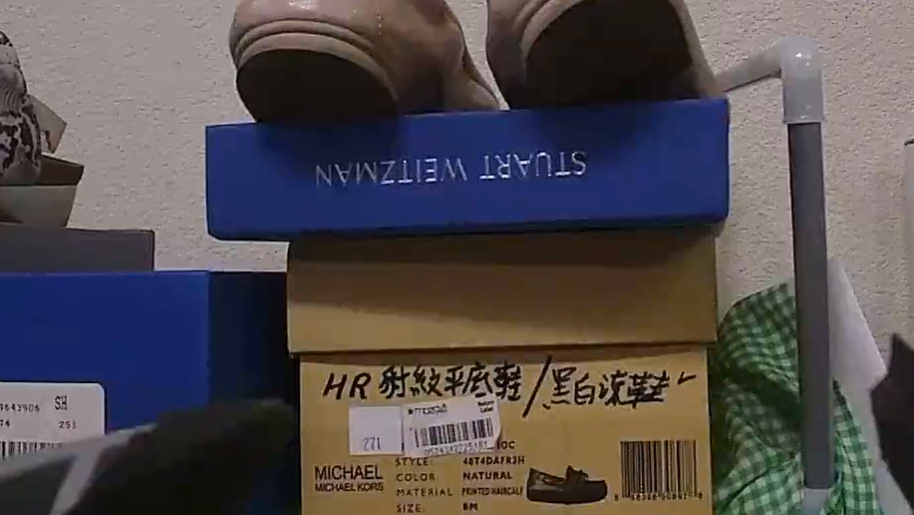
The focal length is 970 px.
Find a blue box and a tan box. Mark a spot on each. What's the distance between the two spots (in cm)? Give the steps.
Blue box: pixel (583, 163), depth ≈ 29.2 cm
Tan box: pixel (485, 438), depth ≈ 32.4 cm
Offset across the image ≈ 9.8 cm
Depth offset = 32.4 - 29.2 = 3.2 cm
Total distance = sqrt(offset across the image^2 + depth offset^2) = sqrt(9.8^2 + 3.2^2) = 10.3 cm
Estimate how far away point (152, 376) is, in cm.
28.3
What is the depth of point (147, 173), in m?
0.66
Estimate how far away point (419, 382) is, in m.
0.33
